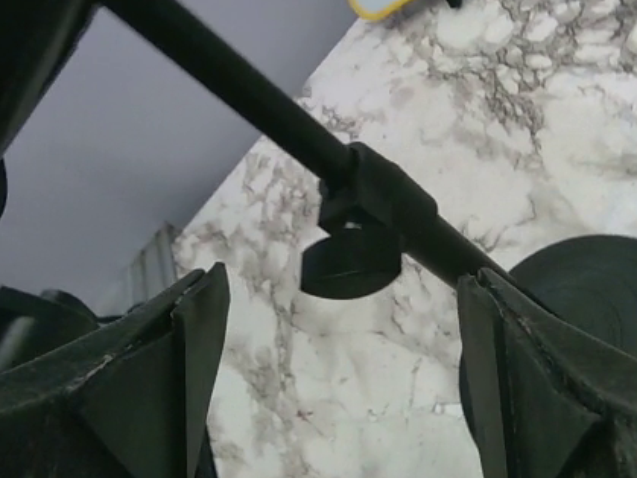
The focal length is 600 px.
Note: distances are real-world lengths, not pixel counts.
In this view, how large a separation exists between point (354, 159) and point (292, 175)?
0.39 m

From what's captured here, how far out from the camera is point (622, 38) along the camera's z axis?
0.32m

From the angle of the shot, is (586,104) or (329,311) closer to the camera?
(586,104)

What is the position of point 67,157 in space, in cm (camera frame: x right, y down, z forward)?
(-27.2, -8.9, 66.7)

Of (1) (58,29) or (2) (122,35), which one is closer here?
(1) (58,29)

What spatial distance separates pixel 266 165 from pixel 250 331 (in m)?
0.20

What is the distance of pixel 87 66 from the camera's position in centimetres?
63.1

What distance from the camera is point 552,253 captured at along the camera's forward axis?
0.26m

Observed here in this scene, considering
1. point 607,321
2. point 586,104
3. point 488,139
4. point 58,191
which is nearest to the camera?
point 607,321

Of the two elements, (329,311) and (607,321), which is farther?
(329,311)

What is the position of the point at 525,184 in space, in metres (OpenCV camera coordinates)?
(0.114, -0.030, 0.319)

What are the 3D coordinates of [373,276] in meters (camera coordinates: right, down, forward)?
(0.014, 0.009, 0.147)

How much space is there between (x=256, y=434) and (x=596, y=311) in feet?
0.78

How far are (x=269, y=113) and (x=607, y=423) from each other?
10.6 cm

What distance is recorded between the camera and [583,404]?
7.0cm

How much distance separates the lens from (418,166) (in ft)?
1.33

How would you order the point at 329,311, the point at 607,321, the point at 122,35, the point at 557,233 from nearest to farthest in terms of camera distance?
the point at 607,321 < the point at 557,233 < the point at 329,311 < the point at 122,35

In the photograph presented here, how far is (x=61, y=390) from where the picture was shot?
81mm

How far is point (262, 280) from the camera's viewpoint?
486 mm

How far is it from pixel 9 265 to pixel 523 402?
0.72m

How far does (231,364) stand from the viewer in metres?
0.45

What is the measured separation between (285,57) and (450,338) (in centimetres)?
46.6

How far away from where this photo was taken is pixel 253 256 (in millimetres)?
521
